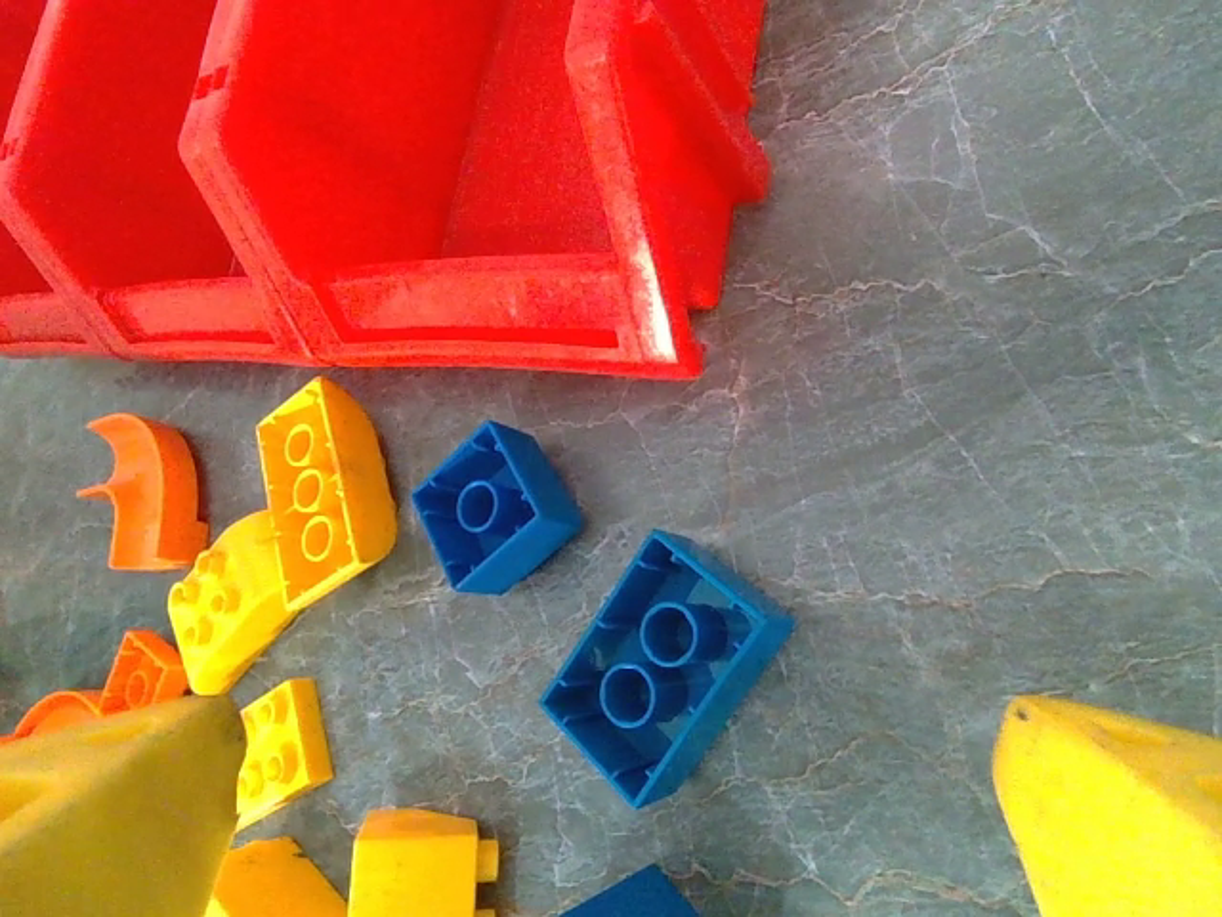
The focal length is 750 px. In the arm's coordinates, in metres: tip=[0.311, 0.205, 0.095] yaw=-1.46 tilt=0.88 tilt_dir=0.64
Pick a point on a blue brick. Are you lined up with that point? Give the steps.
Blue brick: pixel (684, 635)
Going straight down, the gripper lands at: (816, 702)
Error right in the image ≈ -0.026 m
Error up in the image ≈ 0.015 m
Image right, in the arm's axes = (cos(yaw), sin(yaw)) = (cos(-1.46), sin(-1.46)) = (0.111, -0.994)
Image up, in the arm's axes = (-sin(yaw), cos(yaw)) = (0.994, 0.111)
Move = error right · image right + error up · image up = -0.026 · (0.111, -0.994) + 0.015 · (0.994, 0.111) = (0.012, 0.028) m
New position = tip + move = (0.311, 0.205) + (0.012, 0.028) = (0.323, 0.233) m
Length of the move = √(0.012² + 0.028²) = 0.030 m
Lined up (within 0.02 m)? 0.030 ≥ 0.02, so no
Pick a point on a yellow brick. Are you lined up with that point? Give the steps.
Yellow brick: pixel (287, 765)
Going straight down, the gripper lands at: (816, 702)
Error right in the image ≈ -0.156 m
Error up in the image ≈ -0.021 m
Image right, in the arm's axes = (cos(yaw), sin(yaw)) = (cos(-1.46), sin(-1.46)) = (0.111, -0.994)
Image up, in the arm's axes = (-sin(yaw), cos(yaw)) = (0.994, 0.111)
Move = error right · image right + error up · image up = -0.156 · (0.111, -0.994) + (-0.021) · (0.994, 0.111) = (-0.038, 0.153) m
New position = tip + move = (0.311, 0.205) + (-0.038, 0.153) = (0.273, 0.358) m
Length of the move = √((-0.038)² + 0.153²) = 0.158 m
Lined up (within 0.02 m)? 0.158 ≥ 0.02, so no
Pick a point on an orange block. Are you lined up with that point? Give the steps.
Orange block: pixel (159, 533)
Going straight down, the gripper lands at: (816, 702)
Error right in the image ≈ -0.226 m
Error up in the image ≈ 0.053 m
Image right, in the arm's axes = (cos(yaw), sin(yaw)) = (cos(-1.46), sin(-1.46)) = (0.111, -0.994)
Image up, in the arm's axes = (-sin(yaw), cos(yaw)) = (0.994, 0.111)
Move = error right · image right + error up · image up = -0.226 · (0.111, -0.994) + 0.053 · (0.994, 0.111) = (0.028, 0.231) m
New position = tip + move = (0.311, 0.205) + (0.028, 0.231) = (0.339, 0.436) m
Length of the move = √(0.028² + 0.231²) = 0.233 m
Lined up (within 0.02 m)? 0.233 ≥ 0.02, so no
